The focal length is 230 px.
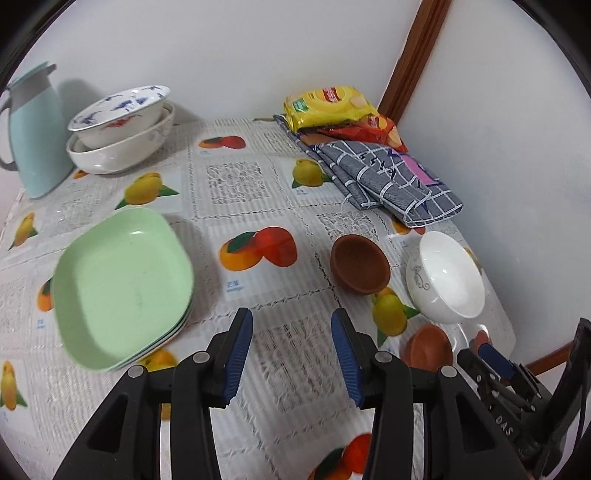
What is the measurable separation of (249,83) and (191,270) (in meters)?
0.441

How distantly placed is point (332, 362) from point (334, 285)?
84 millimetres

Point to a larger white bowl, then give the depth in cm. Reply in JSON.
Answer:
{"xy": [447, 277], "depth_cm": 26.4}

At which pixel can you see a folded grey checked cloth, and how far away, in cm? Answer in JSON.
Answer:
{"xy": [388, 181], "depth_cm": 28.5}

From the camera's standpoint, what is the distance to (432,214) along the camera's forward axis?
346 mm

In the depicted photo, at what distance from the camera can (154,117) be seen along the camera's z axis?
0.246 meters

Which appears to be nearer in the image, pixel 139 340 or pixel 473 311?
pixel 139 340

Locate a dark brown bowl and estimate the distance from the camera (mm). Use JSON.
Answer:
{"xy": [360, 264], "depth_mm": 243}

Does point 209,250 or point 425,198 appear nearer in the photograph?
point 209,250

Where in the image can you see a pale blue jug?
(33,133)

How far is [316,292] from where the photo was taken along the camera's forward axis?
0.230 meters

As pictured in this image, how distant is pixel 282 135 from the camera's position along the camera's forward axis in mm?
409

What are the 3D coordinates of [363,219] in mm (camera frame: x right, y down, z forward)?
(99, -52, 301)

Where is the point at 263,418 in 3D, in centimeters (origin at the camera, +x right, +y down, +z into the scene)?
(-2.3, 13.2, 15.0)

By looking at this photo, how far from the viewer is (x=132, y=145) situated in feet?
0.720

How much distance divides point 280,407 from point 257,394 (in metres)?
0.022

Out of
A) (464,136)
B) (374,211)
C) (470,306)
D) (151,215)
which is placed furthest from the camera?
(464,136)

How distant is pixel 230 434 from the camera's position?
0.446ft

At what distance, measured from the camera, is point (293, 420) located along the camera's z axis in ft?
0.505

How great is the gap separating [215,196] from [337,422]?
28.5cm

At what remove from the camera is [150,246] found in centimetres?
19.4
